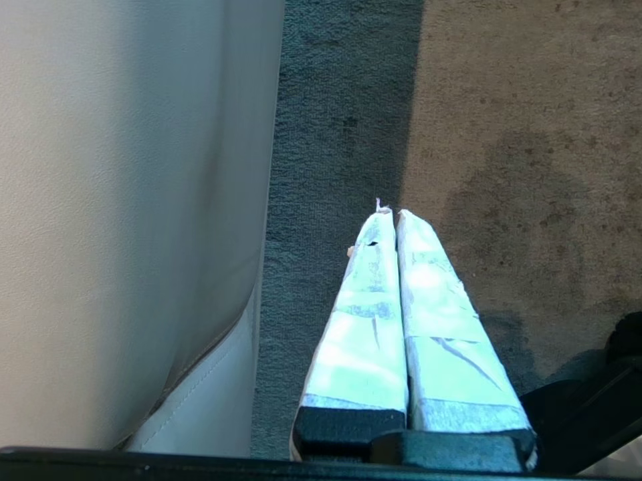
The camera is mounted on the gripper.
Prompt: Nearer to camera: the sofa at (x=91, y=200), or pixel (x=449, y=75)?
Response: The sofa at (x=91, y=200).

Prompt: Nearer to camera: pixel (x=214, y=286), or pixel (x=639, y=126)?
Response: Pixel (x=214, y=286).

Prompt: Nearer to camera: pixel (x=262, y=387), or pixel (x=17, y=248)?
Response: Pixel (x=17, y=248).

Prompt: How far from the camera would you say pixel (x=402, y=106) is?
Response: 50.6 cm.

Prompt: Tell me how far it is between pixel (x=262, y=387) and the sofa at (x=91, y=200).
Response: 48.8 cm.

